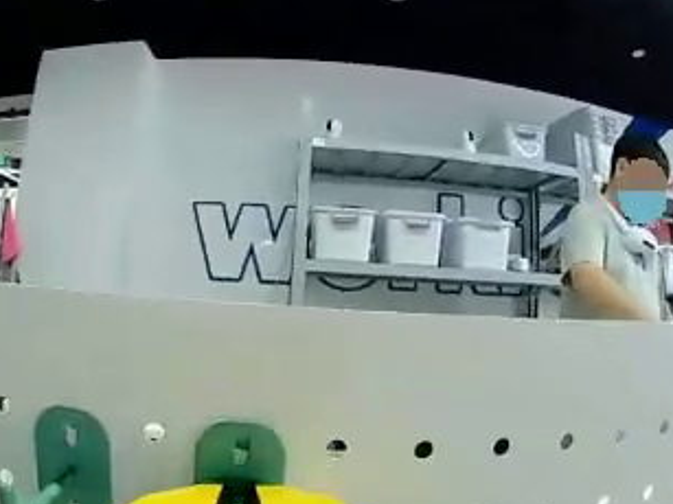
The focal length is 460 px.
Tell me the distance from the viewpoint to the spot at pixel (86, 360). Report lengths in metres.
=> 0.11 m
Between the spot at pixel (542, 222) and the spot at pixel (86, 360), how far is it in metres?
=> 3.05 m
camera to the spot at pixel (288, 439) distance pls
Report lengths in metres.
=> 0.12 m
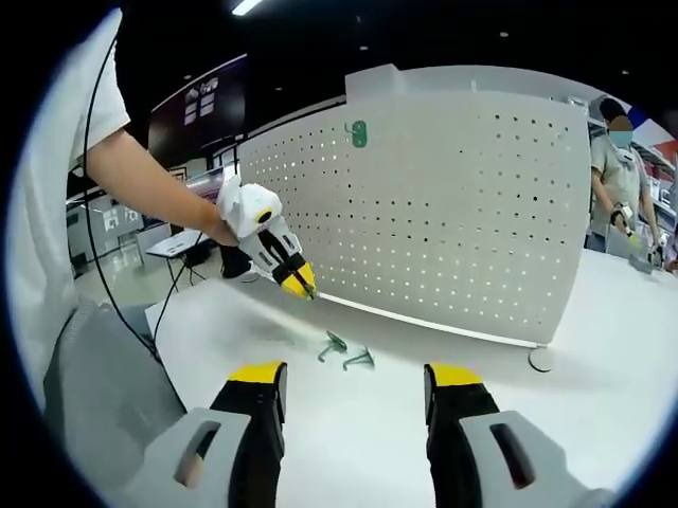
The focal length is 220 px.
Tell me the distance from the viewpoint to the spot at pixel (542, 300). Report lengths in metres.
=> 0.24 m
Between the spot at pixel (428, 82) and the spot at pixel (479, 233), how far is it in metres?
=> 2.92 m
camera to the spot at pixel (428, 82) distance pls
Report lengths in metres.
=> 2.02 m
